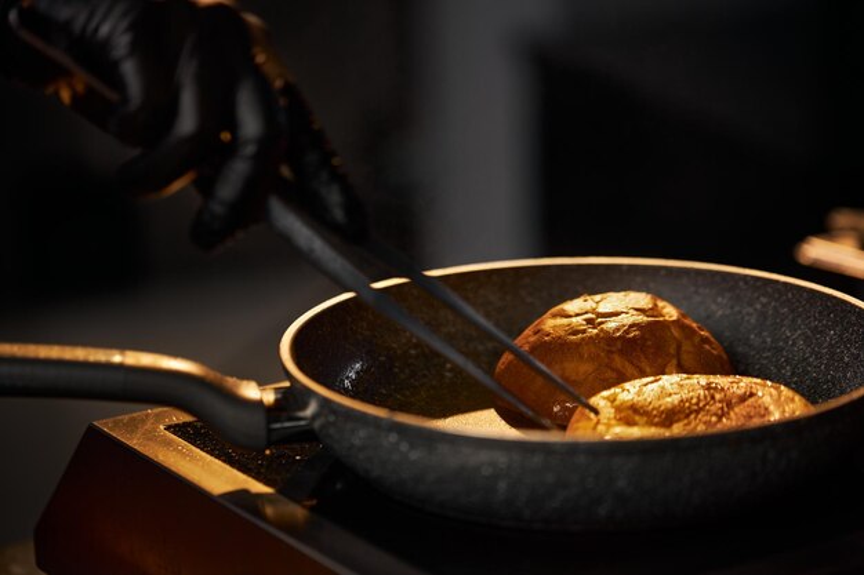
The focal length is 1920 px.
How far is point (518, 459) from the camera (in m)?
0.68
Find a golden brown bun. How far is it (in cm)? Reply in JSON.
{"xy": [683, 407], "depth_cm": 73.9}
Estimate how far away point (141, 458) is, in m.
0.80
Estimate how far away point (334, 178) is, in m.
0.72
